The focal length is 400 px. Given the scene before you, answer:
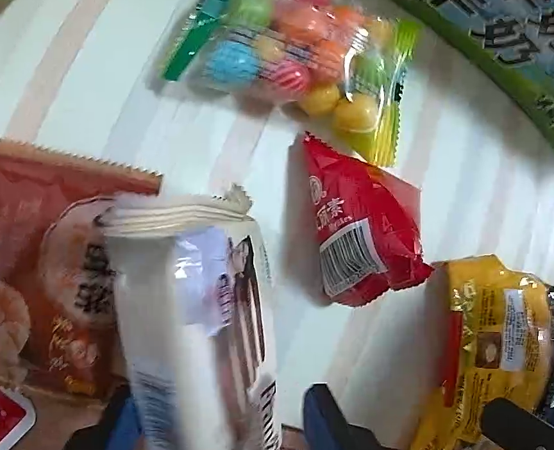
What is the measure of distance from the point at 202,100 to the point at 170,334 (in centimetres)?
9.6

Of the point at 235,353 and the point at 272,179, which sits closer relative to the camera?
the point at 235,353

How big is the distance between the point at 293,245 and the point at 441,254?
7.7 cm

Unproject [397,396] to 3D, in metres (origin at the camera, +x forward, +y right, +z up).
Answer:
(0.171, 0.060, -0.079)

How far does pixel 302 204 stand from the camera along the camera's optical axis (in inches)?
6.13

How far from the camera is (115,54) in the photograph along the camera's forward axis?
0.13m

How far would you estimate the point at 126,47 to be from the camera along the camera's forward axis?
0.13m

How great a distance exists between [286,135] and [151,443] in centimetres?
11.9

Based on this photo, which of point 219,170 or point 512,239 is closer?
point 219,170

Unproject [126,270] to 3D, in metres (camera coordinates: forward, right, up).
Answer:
(0.078, -0.031, -0.009)

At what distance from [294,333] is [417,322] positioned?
2.51 inches

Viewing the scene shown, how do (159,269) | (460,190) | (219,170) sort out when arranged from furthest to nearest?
(460,190)
(219,170)
(159,269)

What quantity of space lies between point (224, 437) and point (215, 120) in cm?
11.0

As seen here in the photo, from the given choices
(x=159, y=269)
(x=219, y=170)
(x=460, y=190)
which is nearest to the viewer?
(x=159, y=269)

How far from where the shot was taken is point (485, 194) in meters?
0.19

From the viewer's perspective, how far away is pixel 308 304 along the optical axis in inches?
6.15

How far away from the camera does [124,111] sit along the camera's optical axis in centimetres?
13.4

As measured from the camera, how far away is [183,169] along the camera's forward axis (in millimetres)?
141

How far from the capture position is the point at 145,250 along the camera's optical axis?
7.7 centimetres

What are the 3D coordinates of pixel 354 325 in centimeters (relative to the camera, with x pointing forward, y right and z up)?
(16.4, 3.4, -4.2)

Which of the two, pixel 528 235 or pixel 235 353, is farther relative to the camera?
pixel 528 235

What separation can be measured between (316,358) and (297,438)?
0.121 feet

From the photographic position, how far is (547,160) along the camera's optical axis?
216 mm
